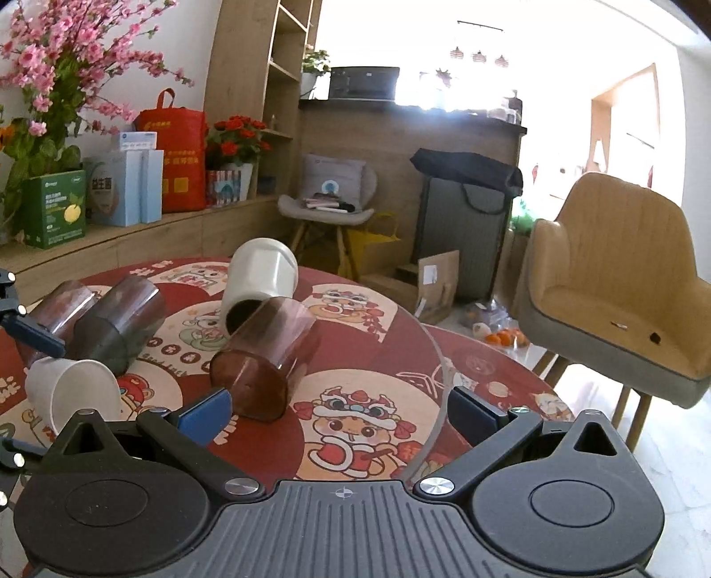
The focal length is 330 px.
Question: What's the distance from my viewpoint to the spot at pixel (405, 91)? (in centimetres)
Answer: Maybe 166.1 cm.

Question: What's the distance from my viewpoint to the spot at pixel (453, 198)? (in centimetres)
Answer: Maybe 153.3 cm.

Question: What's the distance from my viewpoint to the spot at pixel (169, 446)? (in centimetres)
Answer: Maybe 6.7 cm.

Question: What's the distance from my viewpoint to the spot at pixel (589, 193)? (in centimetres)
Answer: Maybe 73.5 cm.

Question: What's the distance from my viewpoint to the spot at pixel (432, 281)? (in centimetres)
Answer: Maybe 135.5 cm.

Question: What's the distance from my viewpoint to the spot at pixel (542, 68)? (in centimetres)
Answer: Maybe 234.7 cm.

